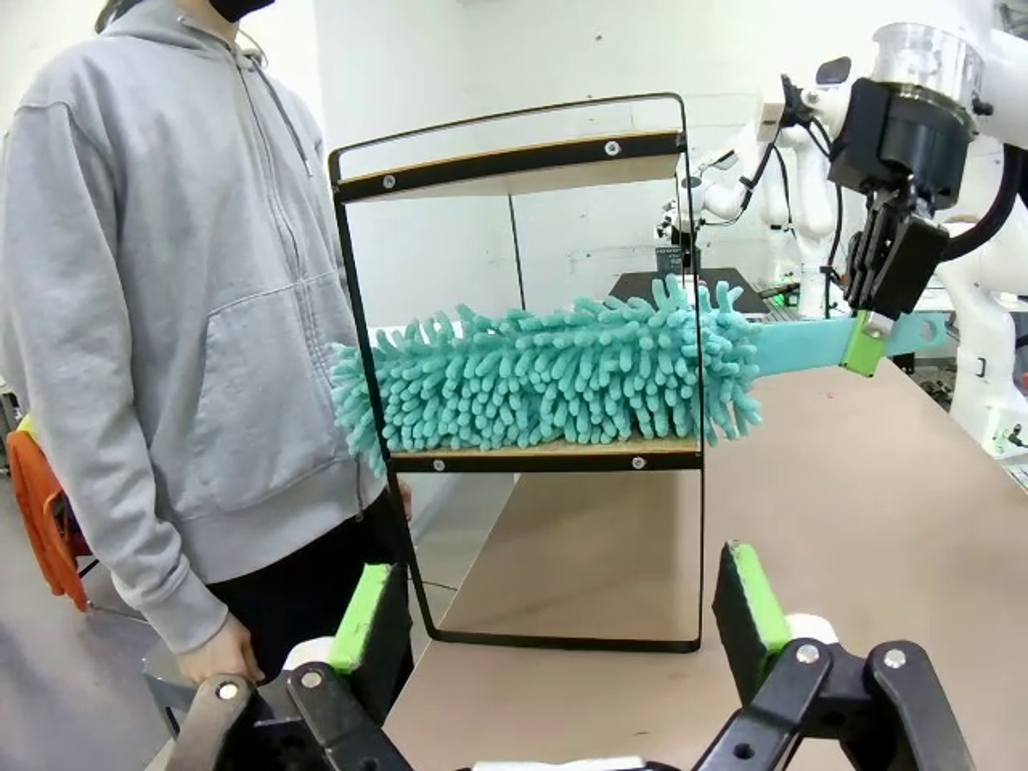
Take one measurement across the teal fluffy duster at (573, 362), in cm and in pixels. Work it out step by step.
Physical span: about 24.3 cm
Endpoints: (376, 369), (755, 357)
Apparent span = sqrt((755 - 376)^2 + (369 - 357)^2) = 379 px
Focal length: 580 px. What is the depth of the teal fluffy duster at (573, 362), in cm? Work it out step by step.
Depth = focal length * physical span / apparent span = 580 * 24.3 / 379 = 37.2 cm
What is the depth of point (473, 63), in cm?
323.9
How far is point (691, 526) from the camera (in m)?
0.539
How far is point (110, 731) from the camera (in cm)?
119.3
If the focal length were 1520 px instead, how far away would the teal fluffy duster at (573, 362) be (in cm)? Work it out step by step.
Depth = focal length * physical span / apparent span = 1520 * 24.3 / 379 = 97.5 cm
